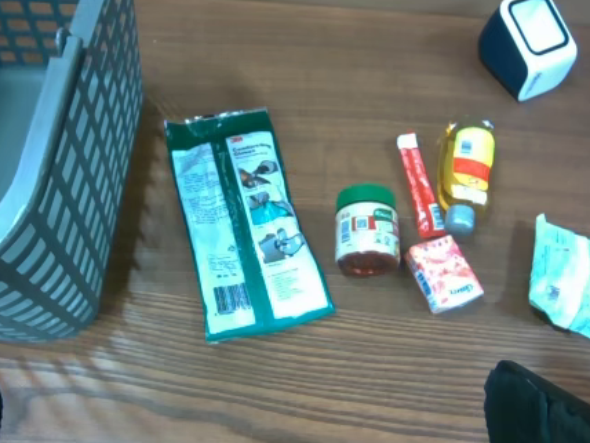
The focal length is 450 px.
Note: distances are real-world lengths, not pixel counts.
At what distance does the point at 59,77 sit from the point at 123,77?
189 mm

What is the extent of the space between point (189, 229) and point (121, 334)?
135 millimetres

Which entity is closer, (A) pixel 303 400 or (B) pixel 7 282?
(B) pixel 7 282

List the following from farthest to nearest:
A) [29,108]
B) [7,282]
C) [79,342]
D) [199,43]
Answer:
[199,43]
[29,108]
[79,342]
[7,282]

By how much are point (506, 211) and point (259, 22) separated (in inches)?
17.72

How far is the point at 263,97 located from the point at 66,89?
41.0 cm

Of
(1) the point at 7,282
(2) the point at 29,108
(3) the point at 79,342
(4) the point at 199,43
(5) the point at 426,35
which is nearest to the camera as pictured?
(1) the point at 7,282

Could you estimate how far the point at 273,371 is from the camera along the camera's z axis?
0.454 m

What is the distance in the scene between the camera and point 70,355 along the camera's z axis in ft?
1.434

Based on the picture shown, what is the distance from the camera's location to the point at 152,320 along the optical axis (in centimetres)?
46.3

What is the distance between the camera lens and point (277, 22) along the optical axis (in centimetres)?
70.3

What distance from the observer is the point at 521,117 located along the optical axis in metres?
0.657

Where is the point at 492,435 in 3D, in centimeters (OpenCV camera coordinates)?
(3.9, 4.2, 9.0)

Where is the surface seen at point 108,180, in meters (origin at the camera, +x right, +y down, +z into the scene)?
(-0.175, -0.039, 0.405)

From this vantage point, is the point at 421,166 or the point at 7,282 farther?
the point at 421,166

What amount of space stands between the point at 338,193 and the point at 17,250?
346mm

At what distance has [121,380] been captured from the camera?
432 mm

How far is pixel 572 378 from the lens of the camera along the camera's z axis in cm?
48.8

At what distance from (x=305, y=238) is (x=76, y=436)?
31.0 cm

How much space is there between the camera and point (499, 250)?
0.551 meters

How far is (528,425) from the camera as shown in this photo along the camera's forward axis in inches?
3.11

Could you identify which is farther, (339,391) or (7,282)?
(339,391)

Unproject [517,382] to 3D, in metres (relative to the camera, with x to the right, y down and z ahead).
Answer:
(0.041, 0.030, 0.085)
